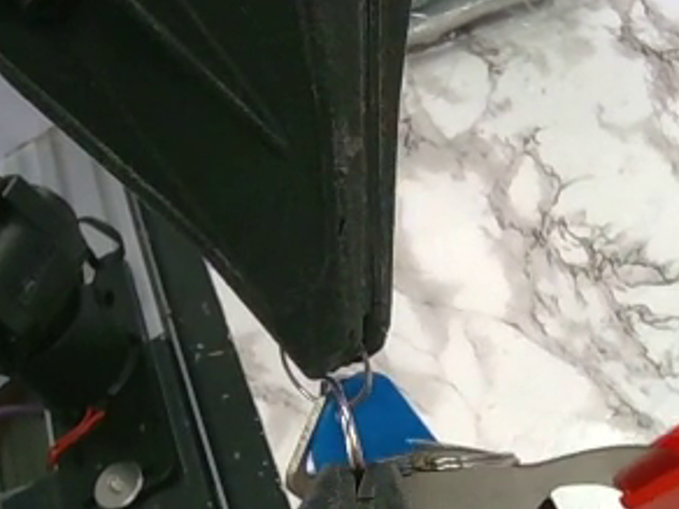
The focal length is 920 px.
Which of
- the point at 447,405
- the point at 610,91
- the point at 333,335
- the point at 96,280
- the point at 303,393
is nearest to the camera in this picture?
the point at 333,335

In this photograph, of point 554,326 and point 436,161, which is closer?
point 554,326

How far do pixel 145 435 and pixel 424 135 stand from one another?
10.02 inches

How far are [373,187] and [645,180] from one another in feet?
1.294

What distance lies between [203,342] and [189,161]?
1.387 ft

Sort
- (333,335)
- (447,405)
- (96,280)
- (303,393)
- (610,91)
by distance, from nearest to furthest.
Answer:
(333,335) → (447,405) → (303,393) → (610,91) → (96,280)

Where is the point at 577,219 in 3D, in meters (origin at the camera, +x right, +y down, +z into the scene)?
(0.131, -0.019, 0.501)

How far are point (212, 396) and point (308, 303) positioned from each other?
1.305 feet

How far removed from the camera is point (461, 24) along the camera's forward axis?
63.3 centimetres

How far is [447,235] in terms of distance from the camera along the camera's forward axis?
20.95 inches

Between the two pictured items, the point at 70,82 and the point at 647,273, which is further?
the point at 647,273

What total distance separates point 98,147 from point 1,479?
0.464 metres

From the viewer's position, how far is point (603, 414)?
0.418 metres

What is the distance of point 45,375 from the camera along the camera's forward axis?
1.683 feet

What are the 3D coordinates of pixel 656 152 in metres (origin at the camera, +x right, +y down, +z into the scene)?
(0.177, -0.057, 0.508)

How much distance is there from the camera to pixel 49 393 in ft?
1.732

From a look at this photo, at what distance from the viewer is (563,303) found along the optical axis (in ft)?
1.537

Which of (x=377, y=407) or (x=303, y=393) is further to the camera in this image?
(x=303, y=393)

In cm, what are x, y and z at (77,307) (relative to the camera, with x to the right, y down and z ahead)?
(-14.4, 3.0, 51.3)

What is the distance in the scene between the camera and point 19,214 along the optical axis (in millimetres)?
464

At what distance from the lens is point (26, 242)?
46.7 cm

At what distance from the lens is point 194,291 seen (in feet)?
1.943
